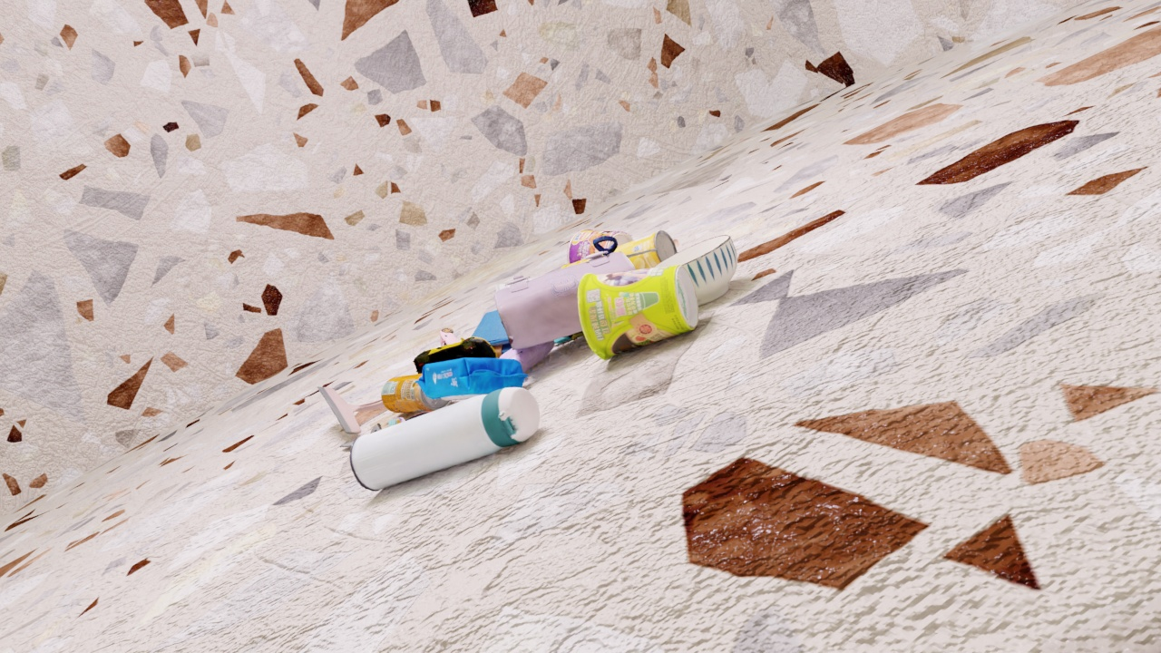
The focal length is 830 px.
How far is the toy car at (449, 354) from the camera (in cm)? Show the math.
Opposite edges: (413, 362), (492, 346)
Physical span across the view ≈ 12.6 cm
Apparent span = √((492 − 413)² + (362 − 346)²) = 81 px
Depth = focal length × physical span ÷ apparent span = 830 × 12.6 ÷ 81 = 129.1 cm
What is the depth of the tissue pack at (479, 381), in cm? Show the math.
Opposite edges: (419, 385), (522, 368)
Physical span across the view ≈ 14.2 cm
Apparent span = √((522 − 419)² + (385 − 368)²) = 104 px
Depth = focal length × physical span ÷ apparent span = 830 × 14.2 ÷ 104 = 113.3 cm
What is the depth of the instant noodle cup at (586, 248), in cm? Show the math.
Opposite edges: (568, 259), (630, 235)
Physical span across the view ≈ 12.6 cm
Apparent span = √((630 − 568)² + (259 − 235)²) = 66 px
Depth = focal length × physical span ÷ apparent span = 830 × 12.6 ÷ 66 = 158.5 cm
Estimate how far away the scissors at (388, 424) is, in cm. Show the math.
Opposite edges: (342, 448), (424, 410)
Physical span across the view ≈ 12.9 cm
Apparent span = √((424 − 342)² + (448 − 410)²) = 90 px
Depth = focal length × physical span ÷ apparent span = 830 × 12.9 ÷ 90 = 119.0 cm
